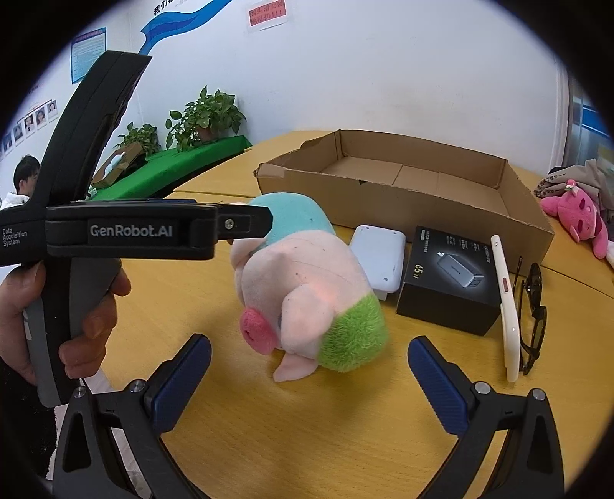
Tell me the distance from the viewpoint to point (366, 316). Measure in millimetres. 142 millimetres, roughly.
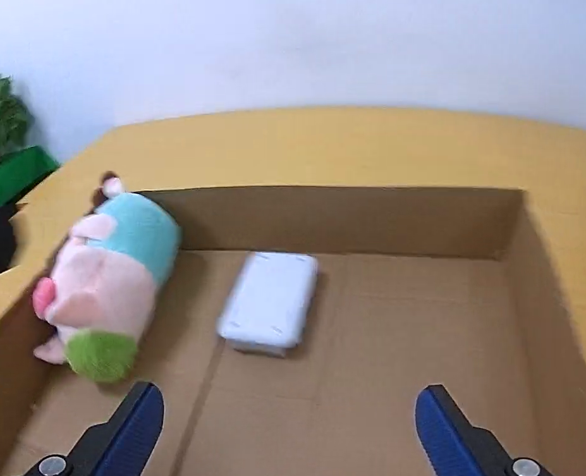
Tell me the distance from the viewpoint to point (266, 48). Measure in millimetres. 806 millimetres, roughly.
